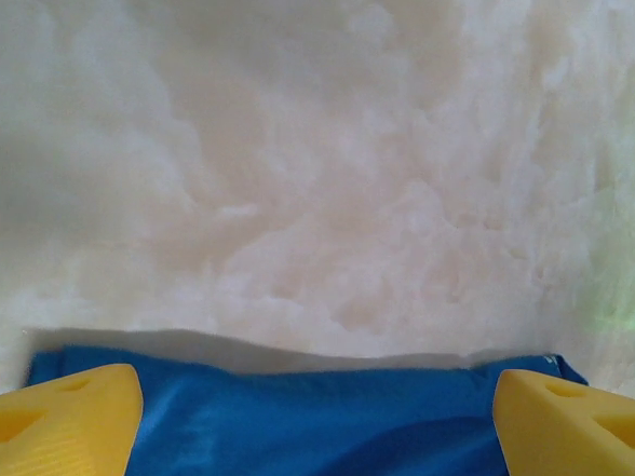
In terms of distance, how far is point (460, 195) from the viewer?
211mm

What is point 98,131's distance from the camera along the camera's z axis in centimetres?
11.5

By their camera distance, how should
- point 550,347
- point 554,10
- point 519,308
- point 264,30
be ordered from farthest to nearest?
point 550,347
point 519,308
point 554,10
point 264,30

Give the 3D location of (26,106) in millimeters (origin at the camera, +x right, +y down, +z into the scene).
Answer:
(-73, -33, 105)

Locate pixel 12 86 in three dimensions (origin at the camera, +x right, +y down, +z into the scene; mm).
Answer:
(-75, -37, 102)

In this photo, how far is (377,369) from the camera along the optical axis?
0.207 metres

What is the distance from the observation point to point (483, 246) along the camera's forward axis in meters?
0.233

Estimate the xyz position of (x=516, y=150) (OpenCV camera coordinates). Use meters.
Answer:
(0.107, -0.047, 0.229)

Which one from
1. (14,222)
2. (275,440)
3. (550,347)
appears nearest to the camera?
(14,222)

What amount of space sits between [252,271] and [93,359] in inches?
2.25

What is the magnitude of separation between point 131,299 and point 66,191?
0.038m

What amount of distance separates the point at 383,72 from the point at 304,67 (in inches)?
1.45

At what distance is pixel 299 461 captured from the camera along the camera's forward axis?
182 mm

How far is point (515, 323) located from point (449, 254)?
0.097 meters

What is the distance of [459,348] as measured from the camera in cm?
24.6

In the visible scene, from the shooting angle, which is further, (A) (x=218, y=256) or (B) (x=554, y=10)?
(B) (x=554, y=10)

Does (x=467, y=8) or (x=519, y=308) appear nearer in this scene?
(x=467, y=8)

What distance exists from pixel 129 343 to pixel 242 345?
0.041 meters

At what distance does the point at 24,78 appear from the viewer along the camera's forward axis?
0.338ft

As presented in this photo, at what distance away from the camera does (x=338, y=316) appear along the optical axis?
0.185 metres

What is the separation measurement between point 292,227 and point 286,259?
0.013 meters

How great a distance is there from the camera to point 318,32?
0.145 metres

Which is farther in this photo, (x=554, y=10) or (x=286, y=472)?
(x=554, y=10)
